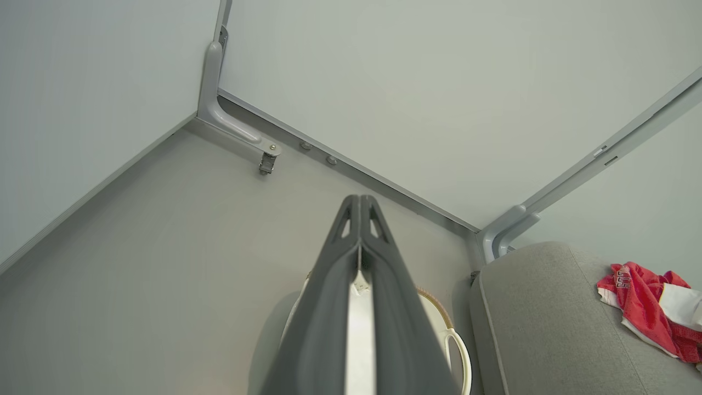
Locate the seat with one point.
(526, 318)
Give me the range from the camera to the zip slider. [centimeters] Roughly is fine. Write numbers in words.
Not in view.
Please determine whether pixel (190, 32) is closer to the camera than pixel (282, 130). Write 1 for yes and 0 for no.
1
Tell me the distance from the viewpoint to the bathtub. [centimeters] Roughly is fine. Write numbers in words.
Not found.
